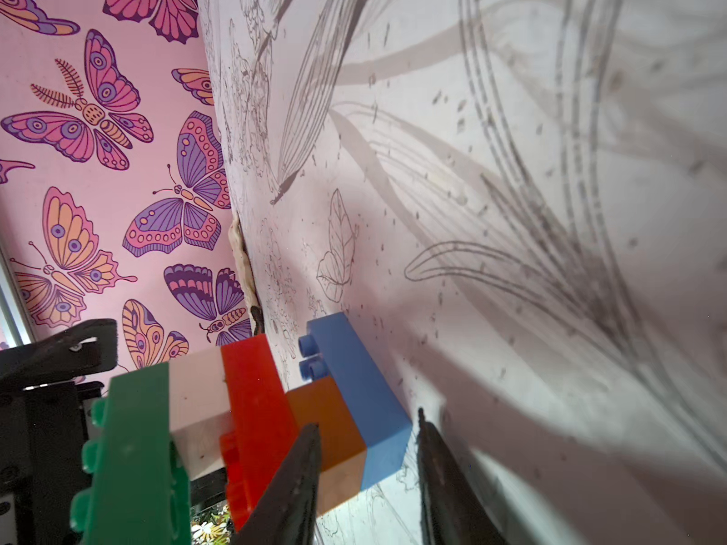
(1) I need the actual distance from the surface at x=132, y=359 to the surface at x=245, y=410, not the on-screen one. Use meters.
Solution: 0.737
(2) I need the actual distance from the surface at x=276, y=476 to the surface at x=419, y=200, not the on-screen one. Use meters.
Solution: 0.075
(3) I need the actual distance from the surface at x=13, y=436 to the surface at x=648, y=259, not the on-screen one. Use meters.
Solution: 0.295
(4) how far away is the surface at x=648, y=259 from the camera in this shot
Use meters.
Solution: 0.044
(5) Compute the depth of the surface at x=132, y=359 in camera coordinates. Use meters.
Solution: 0.673
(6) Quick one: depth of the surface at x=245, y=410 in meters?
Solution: 0.110
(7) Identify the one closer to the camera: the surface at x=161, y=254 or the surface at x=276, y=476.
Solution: surface at x=276, y=476
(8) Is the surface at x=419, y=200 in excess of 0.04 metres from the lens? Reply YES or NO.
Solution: YES
